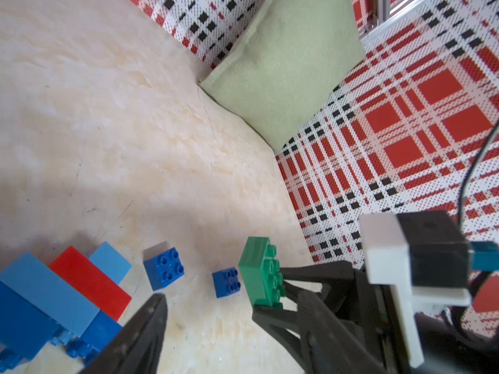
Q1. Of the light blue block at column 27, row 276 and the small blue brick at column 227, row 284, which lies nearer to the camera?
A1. the light blue block

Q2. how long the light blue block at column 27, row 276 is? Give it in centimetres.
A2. 6.2 cm

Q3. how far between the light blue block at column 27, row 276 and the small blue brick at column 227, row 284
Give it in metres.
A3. 0.211 m

